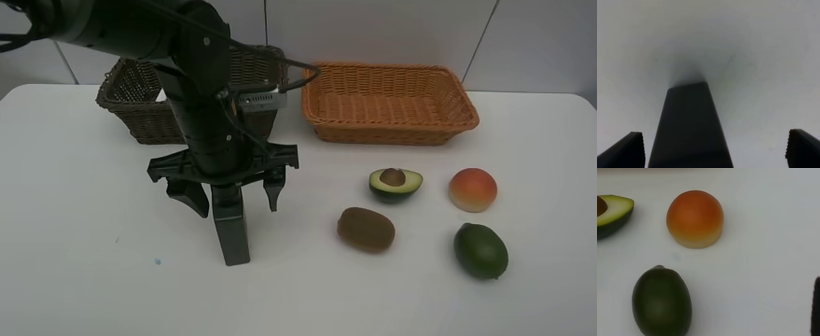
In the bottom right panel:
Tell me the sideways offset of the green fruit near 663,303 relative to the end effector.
It's 0.7 cm to the left.

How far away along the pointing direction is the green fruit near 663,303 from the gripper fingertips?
Close to 18.8 cm.

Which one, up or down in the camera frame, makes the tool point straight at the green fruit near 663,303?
It has to go down to point at the green fruit near 663,303.

